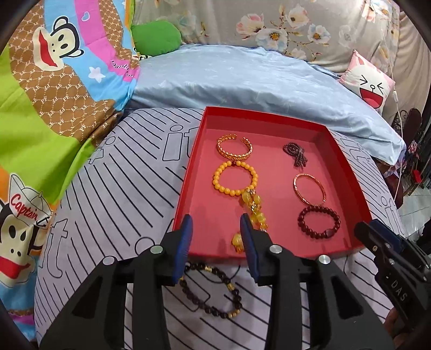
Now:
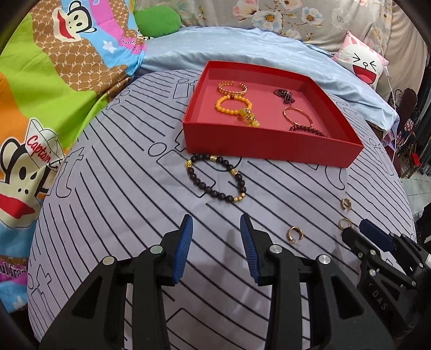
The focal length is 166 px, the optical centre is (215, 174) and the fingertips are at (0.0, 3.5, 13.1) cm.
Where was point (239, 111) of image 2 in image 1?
[241, 192]
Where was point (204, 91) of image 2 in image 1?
[200, 151]
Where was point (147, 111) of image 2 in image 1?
[132, 180]
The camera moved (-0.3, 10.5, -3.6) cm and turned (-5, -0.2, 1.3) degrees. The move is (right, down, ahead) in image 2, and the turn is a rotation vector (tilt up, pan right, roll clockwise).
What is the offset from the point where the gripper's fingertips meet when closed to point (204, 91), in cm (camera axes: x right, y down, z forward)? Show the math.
In image 1: (200, 151)
Lens distortion: too large to triangulate
Depth ≈ 28.7 cm
Right of the camera ≈ -2.2 cm
Down from the camera ≈ -15.9 cm
Offset = (right, down, depth) − fingertips = (-2.2, -15.9, 28.7) − (0.0, 3.5, 13.1) = (-2.2, -19.4, 15.6) cm
Is that point where the fingertips would close? no
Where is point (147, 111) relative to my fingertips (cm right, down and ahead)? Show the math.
In image 1: (132, 180)
Lens distortion: too large to triangulate
Depth ≈ 26.4 cm
Right of the camera ≈ -12.3 cm
Down from the camera ≈ -11.4 cm
Offset = (right, down, depth) − fingertips = (-12.3, -11.4, 26.4) − (0.0, 3.5, 13.1) = (-12.3, -14.9, 13.3) cm
Is that point where the fingertips would close? no
